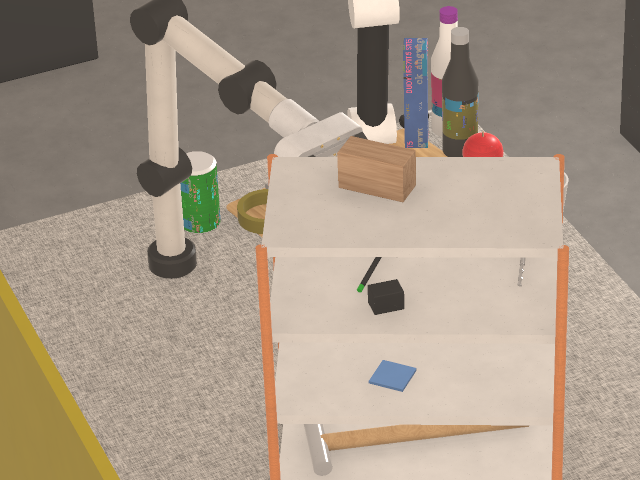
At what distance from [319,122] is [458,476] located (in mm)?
545

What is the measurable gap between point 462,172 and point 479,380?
298 millimetres

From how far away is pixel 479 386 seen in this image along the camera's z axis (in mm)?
3333

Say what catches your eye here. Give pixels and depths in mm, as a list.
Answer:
- hammer (380,437): 3439 mm

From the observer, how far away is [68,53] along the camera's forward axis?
565.5 centimetres

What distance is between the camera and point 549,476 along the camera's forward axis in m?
3.388

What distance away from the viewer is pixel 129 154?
536.3 centimetres

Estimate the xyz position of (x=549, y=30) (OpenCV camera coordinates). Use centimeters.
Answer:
(54.2, -49.5, 573.2)

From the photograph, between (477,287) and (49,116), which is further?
(49,116)

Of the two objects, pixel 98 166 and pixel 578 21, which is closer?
pixel 98 166

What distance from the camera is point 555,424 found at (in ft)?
10.738

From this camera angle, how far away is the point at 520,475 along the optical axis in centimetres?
339.2

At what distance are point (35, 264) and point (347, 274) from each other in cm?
73.7

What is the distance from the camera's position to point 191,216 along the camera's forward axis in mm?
3897

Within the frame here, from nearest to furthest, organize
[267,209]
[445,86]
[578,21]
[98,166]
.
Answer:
[267,209], [445,86], [98,166], [578,21]

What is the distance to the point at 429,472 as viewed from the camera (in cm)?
340.4

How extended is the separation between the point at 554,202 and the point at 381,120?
67.9 centimetres

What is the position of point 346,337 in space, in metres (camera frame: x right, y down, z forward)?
(0.035, 0.129, 3.213)
